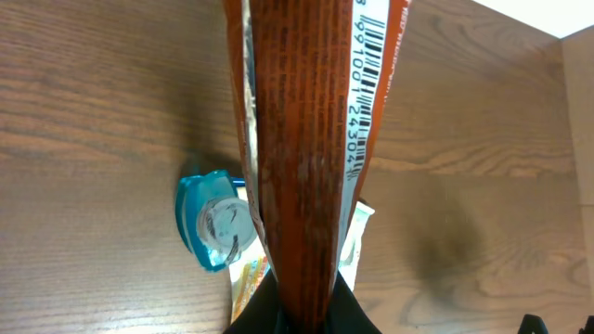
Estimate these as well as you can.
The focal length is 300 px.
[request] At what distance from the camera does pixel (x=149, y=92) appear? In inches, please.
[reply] around 12.2in
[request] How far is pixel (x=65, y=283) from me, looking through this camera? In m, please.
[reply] around 0.265m
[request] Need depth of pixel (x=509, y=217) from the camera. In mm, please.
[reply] around 558mm
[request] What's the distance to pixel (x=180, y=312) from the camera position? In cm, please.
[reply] around 30.3cm
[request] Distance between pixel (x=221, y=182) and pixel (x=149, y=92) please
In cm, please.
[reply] around 17.1cm
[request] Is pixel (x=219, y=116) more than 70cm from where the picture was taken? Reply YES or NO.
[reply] NO
